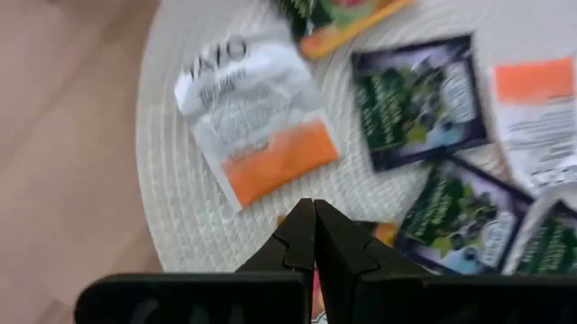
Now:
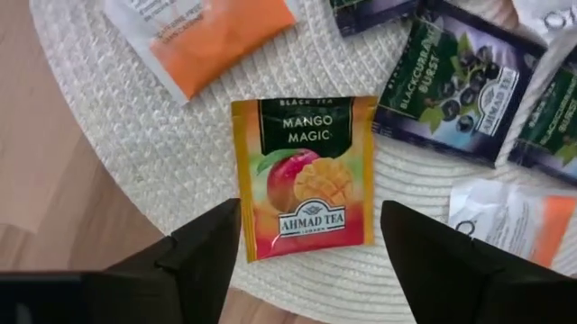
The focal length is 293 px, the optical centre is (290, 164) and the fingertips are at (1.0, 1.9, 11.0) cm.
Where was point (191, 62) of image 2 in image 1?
[252, 180]
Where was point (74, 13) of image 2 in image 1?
[167, 129]
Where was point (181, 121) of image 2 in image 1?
[231, 224]
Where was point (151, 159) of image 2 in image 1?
[198, 254]
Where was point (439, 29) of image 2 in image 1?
[451, 175]
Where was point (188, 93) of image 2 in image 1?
[244, 202]
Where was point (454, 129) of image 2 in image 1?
[460, 257]
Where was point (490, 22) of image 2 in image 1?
[490, 173]
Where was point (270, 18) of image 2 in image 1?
[319, 153]
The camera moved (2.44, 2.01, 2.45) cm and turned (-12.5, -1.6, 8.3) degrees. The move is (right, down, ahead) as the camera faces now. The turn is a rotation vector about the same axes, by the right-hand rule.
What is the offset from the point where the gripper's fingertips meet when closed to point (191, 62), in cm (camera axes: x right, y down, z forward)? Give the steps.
In image 1: (252, 180)
Lens distortion: small
With the camera's turn undone = (252, 180) rotated by (12.5, 1.6, -8.3) degrees = (258, 121)
Parallax in x = 258 − 191 = 67 px
Pixels from centre = 258 − 290 = -32 px
Depth = (focal length × move right − pixels from centre × move ahead) / parallax = (293 × 2.44 − (-32) × 2.45) / 67 = (714.92 − (-78.4)) / 67 = 793.32 / 67 = 11.8 cm
Right of the camera = (x − centre x) × depth / focal length = (191 − 290) × 11.8 / 293 = -4.0 cm
Down from the camera = (y − centre y) × depth / focal length = (62 − 164) × 11.8 / 293 = -4.1 cm
From the fingertips = (right, down, depth) − fingertips = (-4.0, -4.1, 11.8) − (1.0, 1.9, 11.0) = (-5.0, -6.0, 0.8) cm
Between the fingers? no
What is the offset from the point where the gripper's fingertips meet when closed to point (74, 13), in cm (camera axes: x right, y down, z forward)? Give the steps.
In image 1: (167, 129)
Lens distortion: small
With the camera's turn undone = (167, 129) rotated by (12.5, 1.6, -8.3) degrees = (163, 81)
Parallax in x = 163 − 74 = 89 px
Pixels from centre = 163 − 290 = -127 px
Depth = (focal length × move right − pixels from centre × move ahead) / parallax = (293 × 2.44 − (-127) × 2.45) / 89 = (714.92 − (-311.15)) / 89 = 1026.07 / 89 = 11.5 cm
Right of the camera ≈ -8.6 cm
Down from the camera ≈ -6.0 cm
From the fingertips = (right, down, depth) − fingertips = (-8.6, -6.0, 11.5) − (1.0, 1.9, 11.0) = (-9.6, -7.9, 0.5) cm
Between the fingers? no
